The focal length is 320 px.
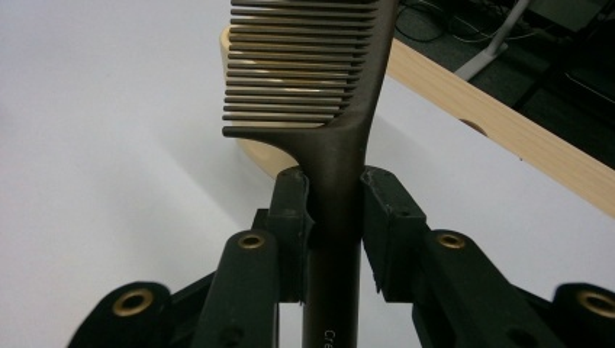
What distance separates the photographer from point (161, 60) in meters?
0.337

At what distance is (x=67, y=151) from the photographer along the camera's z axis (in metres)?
0.265

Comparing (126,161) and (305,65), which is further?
(126,161)

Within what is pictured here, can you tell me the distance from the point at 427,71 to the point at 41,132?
41.5 centimetres

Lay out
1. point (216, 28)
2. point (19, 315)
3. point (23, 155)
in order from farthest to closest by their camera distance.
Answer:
point (216, 28)
point (23, 155)
point (19, 315)

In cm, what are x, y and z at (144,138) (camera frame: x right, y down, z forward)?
(-14.4, -3.1, 27.9)

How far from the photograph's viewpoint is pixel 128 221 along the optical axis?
23.7 cm

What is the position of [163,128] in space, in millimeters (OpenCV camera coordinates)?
(-131, -41, 288)

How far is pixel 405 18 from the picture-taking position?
1.616 meters

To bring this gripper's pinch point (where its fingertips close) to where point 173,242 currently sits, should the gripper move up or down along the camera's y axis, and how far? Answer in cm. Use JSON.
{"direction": "down", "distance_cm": 4.4}

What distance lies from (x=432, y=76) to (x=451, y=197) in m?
0.192

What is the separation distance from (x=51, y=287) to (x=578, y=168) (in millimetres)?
483

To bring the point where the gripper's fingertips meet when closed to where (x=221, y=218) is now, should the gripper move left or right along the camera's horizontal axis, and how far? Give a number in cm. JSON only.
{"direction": "left", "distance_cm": 7.5}

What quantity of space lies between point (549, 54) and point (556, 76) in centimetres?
91.7

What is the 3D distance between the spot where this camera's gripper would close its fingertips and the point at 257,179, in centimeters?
16.3

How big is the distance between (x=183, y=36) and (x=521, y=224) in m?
0.393

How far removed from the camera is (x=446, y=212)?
0.265 meters

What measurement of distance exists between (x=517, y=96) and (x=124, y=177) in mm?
1561

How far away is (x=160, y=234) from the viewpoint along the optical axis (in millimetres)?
234

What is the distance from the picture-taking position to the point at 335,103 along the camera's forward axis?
0.075 m

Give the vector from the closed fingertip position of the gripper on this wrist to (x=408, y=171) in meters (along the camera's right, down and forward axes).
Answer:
(0.083, -0.008, 0.172)

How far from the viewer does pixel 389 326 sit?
21.3 cm

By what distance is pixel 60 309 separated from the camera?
201mm

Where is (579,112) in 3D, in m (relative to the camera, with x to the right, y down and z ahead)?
(1.143, -0.257, 1.312)

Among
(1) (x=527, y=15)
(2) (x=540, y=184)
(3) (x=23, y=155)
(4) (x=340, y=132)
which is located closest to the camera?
(4) (x=340, y=132)

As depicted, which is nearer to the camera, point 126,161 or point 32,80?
point 126,161

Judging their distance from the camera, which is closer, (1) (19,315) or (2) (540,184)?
(1) (19,315)
